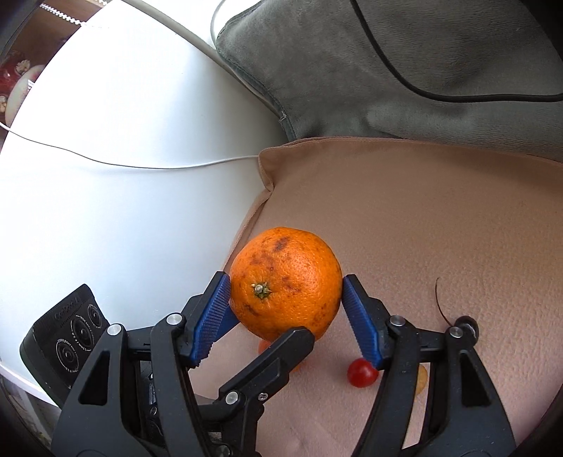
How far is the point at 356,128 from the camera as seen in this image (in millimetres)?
220

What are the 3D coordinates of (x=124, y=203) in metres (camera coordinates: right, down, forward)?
(-0.178, -0.021, 0.196)

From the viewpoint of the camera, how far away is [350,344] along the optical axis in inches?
6.00

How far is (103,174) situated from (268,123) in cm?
23.0

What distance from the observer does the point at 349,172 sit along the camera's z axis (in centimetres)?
22.7

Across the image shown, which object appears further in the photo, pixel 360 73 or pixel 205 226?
pixel 205 226

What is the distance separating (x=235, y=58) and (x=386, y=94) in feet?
0.557

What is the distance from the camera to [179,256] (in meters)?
0.255

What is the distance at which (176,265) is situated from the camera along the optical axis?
254mm

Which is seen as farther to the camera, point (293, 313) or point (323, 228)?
point (323, 228)

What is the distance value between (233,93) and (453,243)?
0.298 m

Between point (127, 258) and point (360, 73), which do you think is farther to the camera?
point (127, 258)

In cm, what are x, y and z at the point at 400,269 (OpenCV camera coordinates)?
(9.4, 3.8, 15.3)

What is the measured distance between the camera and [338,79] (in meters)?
0.172

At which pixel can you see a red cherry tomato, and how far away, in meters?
(361,373), 0.122 meters

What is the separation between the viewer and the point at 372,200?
0.644ft

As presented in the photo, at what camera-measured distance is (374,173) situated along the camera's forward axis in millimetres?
204

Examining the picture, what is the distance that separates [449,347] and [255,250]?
106mm
